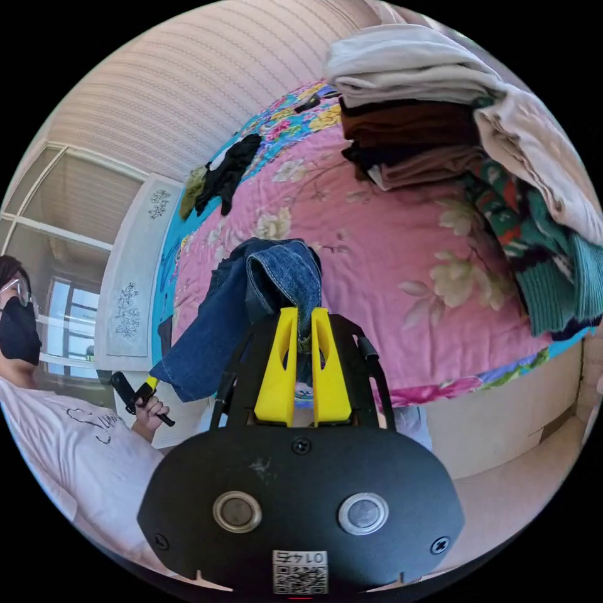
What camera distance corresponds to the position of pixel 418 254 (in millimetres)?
248

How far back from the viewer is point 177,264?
0.921 meters

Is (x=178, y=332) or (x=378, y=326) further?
(x=178, y=332)

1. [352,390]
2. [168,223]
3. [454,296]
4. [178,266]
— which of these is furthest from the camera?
[168,223]

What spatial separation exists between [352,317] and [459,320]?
178mm

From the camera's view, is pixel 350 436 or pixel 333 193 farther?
pixel 333 193

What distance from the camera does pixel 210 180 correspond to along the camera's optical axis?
802 millimetres

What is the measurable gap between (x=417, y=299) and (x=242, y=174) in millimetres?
853

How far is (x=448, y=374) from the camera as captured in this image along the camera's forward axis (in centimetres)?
20.5

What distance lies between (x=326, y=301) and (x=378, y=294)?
0.315 ft

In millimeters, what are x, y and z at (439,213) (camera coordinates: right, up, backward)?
(242, 166, -229)

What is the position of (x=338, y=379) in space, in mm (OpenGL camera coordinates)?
(15, -31, -71)

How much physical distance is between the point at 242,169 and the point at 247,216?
0.370m

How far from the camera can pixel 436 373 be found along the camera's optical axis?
0.214 metres

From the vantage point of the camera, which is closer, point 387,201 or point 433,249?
point 433,249

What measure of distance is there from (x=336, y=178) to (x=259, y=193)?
0.296 metres

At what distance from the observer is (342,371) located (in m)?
0.074

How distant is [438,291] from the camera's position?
225 mm

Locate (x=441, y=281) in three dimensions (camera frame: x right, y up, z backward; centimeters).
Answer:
(21.9, 4.1, -22.4)

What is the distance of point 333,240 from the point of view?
0.340 meters

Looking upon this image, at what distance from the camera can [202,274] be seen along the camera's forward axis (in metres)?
0.645

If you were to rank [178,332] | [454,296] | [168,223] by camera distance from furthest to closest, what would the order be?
[168,223] → [178,332] → [454,296]

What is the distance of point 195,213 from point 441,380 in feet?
4.464
